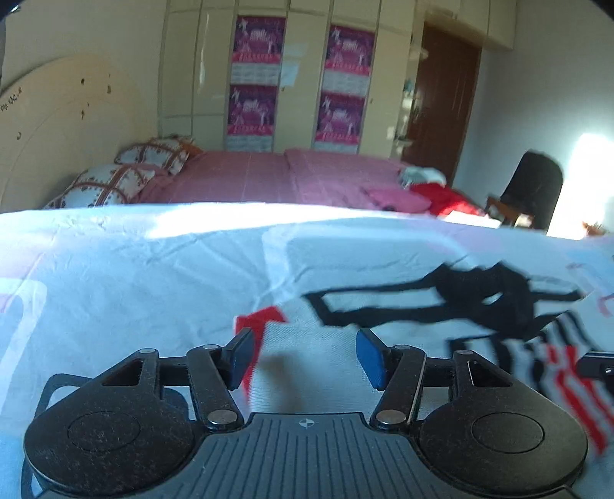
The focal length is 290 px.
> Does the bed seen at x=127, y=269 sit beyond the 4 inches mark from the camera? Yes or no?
Yes.
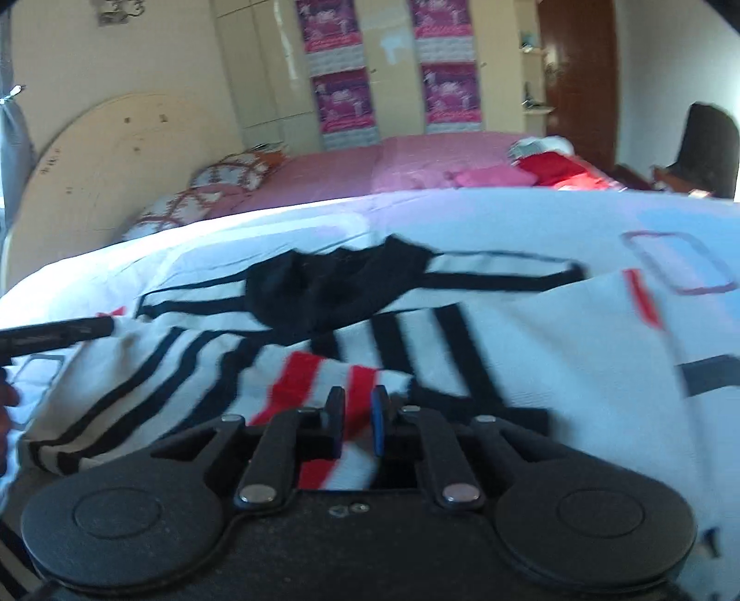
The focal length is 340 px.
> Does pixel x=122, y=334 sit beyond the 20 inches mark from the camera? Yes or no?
No.
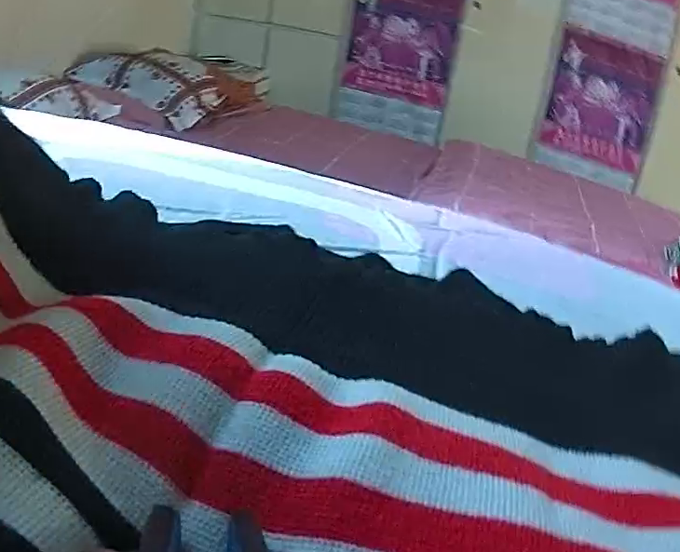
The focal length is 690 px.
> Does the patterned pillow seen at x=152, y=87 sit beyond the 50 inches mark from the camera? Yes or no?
Yes.
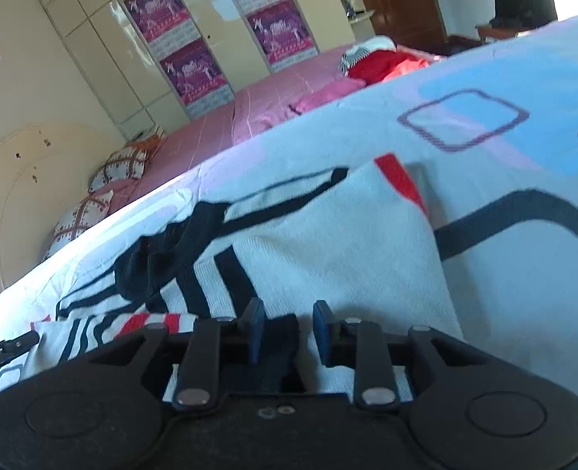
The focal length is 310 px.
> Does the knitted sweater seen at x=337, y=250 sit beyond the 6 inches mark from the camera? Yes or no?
Yes.
